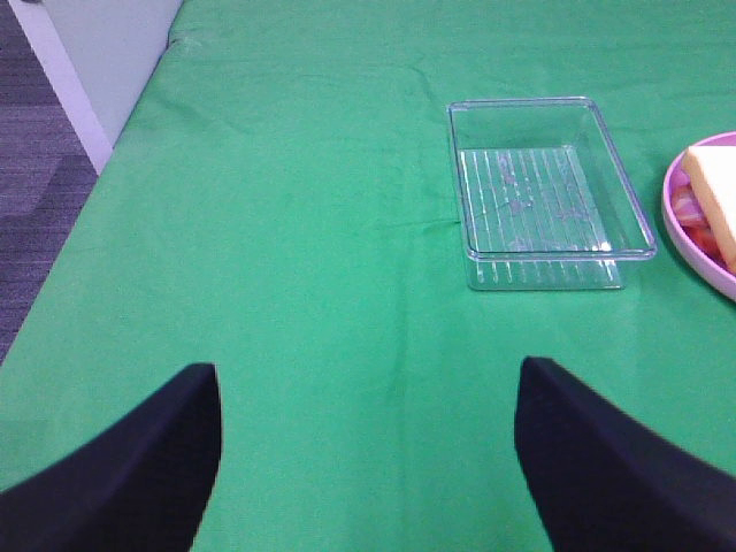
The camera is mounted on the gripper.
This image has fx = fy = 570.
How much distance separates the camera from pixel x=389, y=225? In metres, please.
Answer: Estimated at 0.494 metres.
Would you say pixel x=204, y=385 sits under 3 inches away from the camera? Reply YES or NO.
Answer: NO
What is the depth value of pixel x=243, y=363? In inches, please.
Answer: That's 16.1 inches.
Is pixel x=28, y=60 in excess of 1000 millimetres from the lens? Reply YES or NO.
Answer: YES
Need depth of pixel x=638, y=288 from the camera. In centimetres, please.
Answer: 44.2 centimetres.
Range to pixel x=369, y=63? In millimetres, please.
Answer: 663 millimetres or so.
